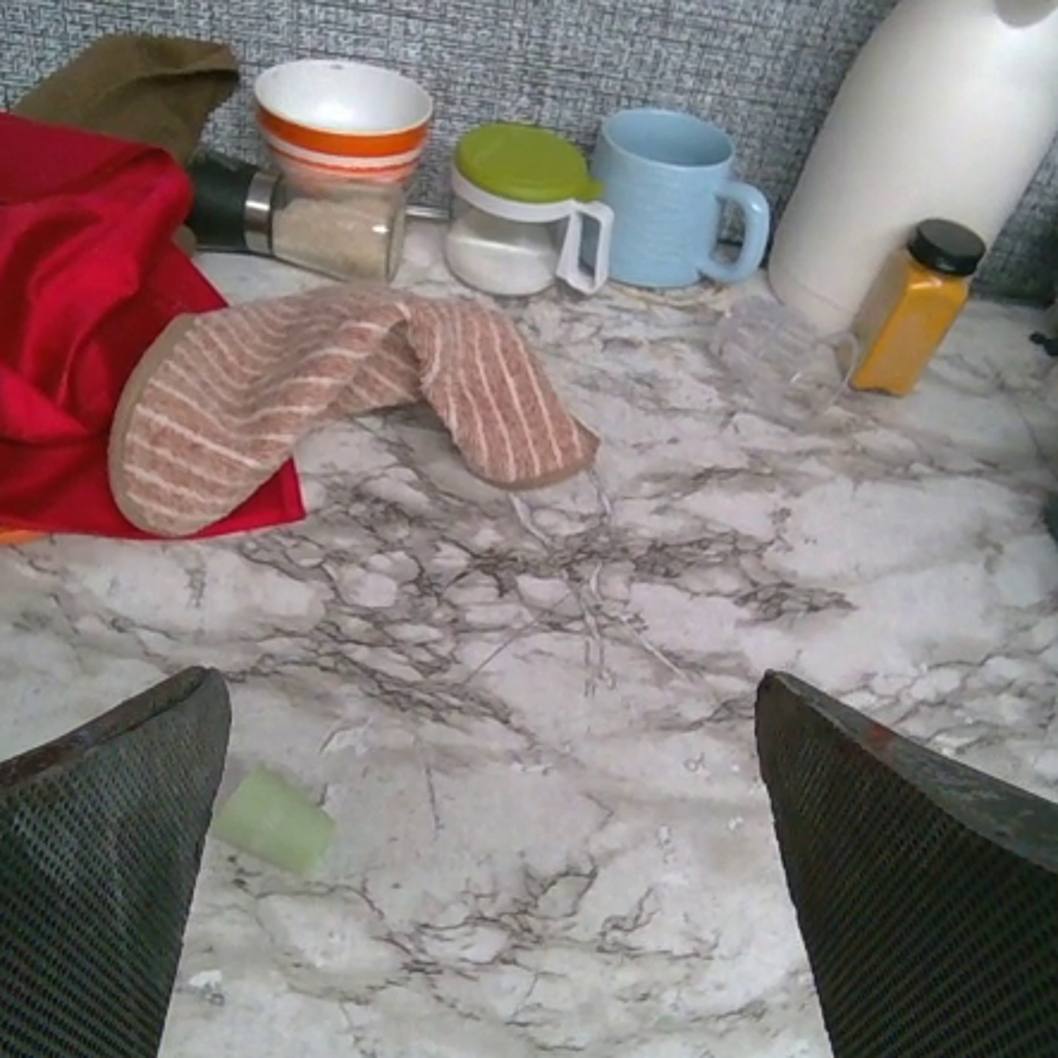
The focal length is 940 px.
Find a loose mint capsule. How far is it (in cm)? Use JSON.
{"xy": [278, 820], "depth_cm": 34.7}
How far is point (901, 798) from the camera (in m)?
0.10
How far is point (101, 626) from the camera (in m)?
0.42
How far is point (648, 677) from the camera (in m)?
0.45
